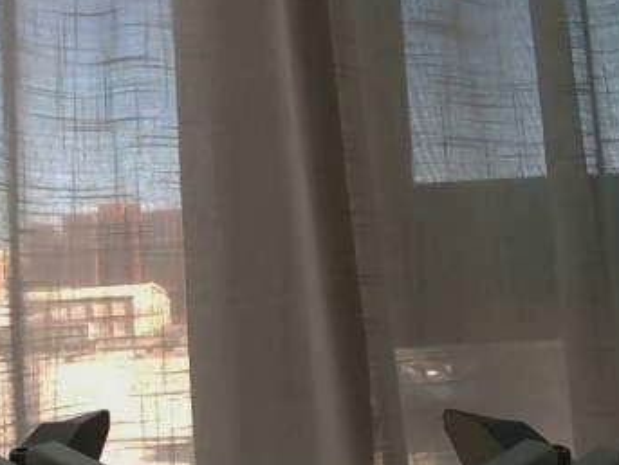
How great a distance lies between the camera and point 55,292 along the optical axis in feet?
1.935

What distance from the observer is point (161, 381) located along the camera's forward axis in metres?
0.617

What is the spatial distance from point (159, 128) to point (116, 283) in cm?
14.8

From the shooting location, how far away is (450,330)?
0.612m

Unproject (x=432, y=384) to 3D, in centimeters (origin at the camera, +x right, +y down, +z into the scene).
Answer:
(10.1, 12.8, 60.2)

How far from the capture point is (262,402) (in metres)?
0.594

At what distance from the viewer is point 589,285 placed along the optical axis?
621 mm

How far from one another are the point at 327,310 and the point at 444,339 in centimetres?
10.5

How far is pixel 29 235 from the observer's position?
0.582m

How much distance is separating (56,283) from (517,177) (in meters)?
0.406

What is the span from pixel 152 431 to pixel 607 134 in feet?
1.540

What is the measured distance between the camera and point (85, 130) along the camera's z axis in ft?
2.115

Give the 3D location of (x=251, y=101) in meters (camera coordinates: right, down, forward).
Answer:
(-0.052, -0.116, 0.635)

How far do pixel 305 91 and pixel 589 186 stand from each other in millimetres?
254

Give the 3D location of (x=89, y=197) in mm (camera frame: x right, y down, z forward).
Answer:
(-200, -32, 631)

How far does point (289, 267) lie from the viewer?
60.7 centimetres

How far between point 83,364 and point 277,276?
0.598 ft

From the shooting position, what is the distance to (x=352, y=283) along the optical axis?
0.597m
